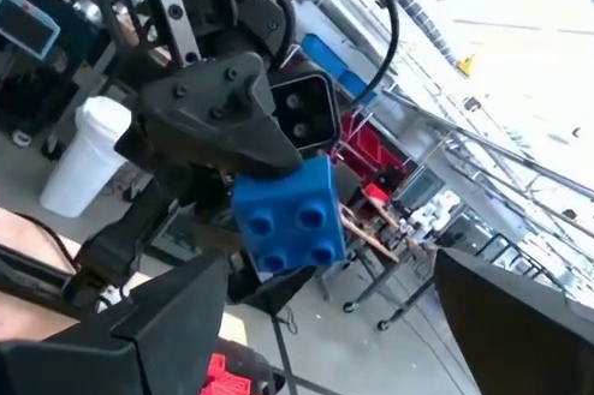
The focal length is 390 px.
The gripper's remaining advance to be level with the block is 2 centimeters.
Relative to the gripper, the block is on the left.
